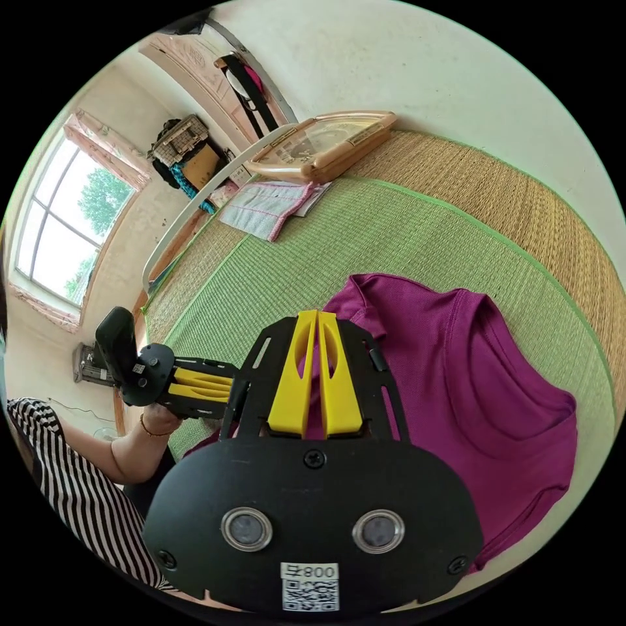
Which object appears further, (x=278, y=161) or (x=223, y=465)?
(x=278, y=161)

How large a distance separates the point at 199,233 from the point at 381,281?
21.47 inches

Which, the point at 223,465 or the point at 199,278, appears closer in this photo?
the point at 223,465

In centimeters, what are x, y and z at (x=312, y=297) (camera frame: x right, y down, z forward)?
(0.0, -2.7, 23.5)

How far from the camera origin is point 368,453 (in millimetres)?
45

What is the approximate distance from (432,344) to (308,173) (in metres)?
0.325

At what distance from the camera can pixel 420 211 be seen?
0.665 ft

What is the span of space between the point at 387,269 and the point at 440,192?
0.171 metres

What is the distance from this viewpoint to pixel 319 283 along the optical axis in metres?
0.236

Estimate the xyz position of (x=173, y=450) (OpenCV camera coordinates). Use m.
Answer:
(-0.281, 0.268, 0.244)

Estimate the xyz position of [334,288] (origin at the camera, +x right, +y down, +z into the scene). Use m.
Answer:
(0.028, -0.036, 0.224)

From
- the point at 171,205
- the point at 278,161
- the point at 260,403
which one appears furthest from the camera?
the point at 171,205

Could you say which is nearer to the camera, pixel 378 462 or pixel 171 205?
pixel 378 462

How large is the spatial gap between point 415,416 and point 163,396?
246mm

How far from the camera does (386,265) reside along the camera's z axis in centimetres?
20.4

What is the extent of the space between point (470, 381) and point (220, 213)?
0.638 m

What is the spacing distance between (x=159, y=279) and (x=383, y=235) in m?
0.676

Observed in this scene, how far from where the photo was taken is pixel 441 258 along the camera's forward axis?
177 millimetres

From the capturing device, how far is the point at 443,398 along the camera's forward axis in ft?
0.442

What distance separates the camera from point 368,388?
0.233ft

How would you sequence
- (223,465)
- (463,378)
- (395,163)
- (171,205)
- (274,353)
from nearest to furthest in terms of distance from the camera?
1. (223,465)
2. (274,353)
3. (463,378)
4. (395,163)
5. (171,205)

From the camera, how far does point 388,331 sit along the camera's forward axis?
17.7 cm

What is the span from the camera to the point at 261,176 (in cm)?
42.4
